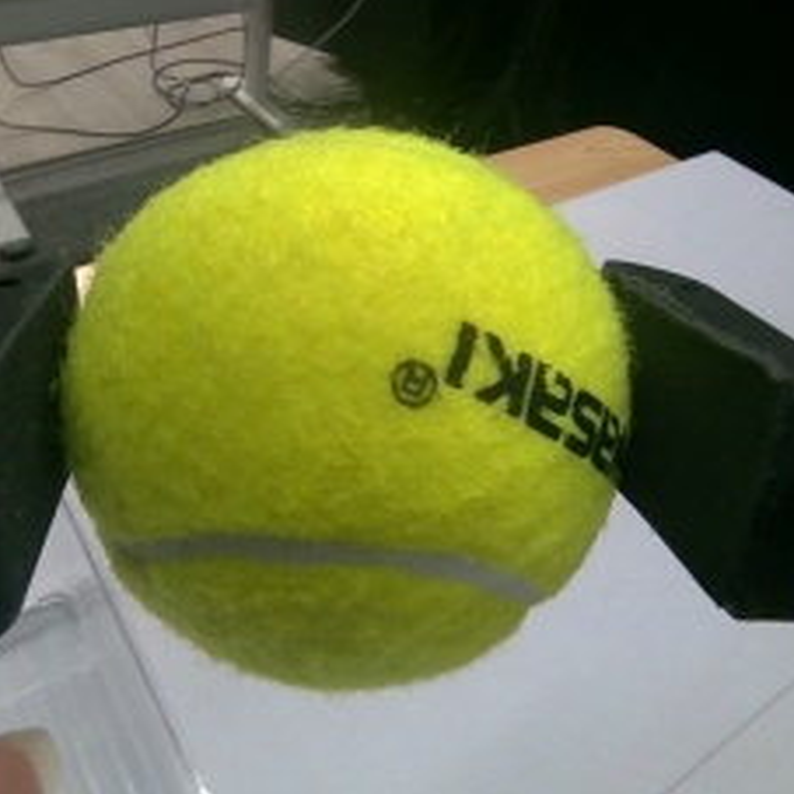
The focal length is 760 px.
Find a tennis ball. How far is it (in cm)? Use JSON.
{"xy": [344, 372], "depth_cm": 7.8}
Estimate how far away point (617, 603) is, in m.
0.317
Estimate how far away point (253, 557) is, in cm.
8.2
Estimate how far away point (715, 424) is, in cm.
8.6
